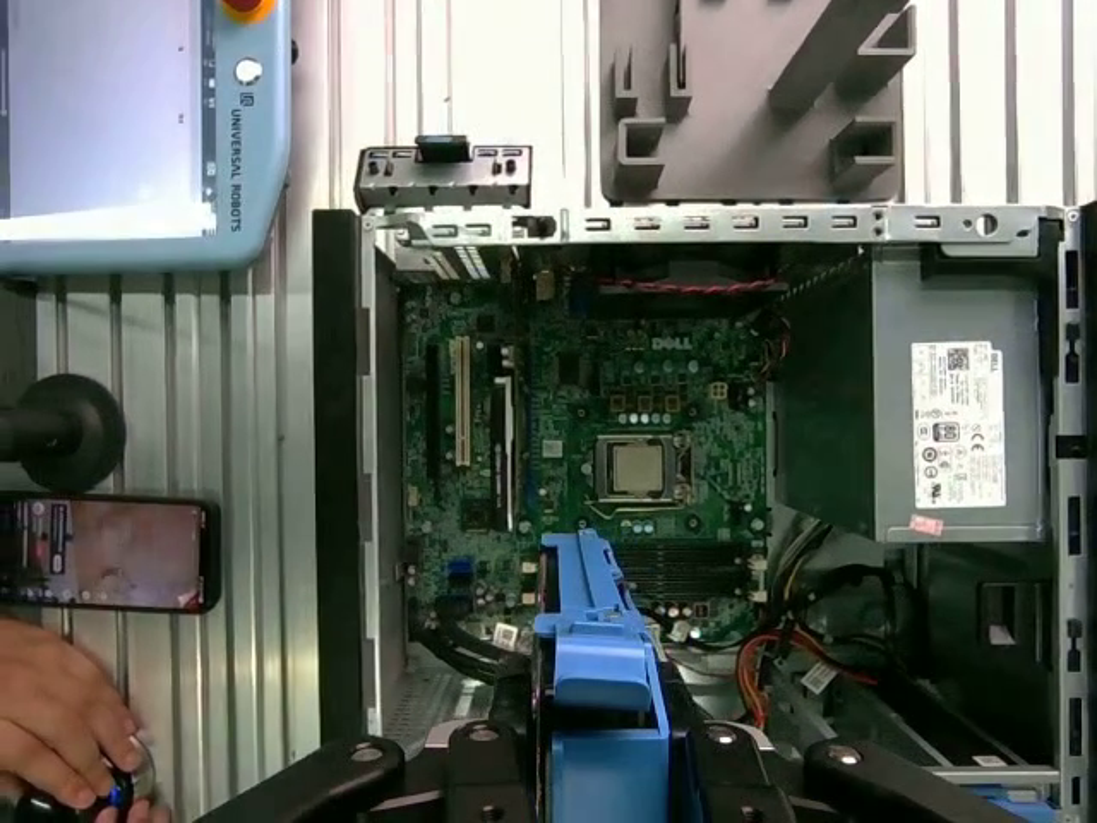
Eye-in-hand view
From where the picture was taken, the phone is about 46.6cm away.
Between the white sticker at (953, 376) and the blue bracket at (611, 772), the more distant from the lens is the white sticker.
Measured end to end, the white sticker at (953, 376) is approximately 7.7cm.
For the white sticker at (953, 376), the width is 4.2cm.
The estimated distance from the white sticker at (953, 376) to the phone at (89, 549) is 54.2cm.
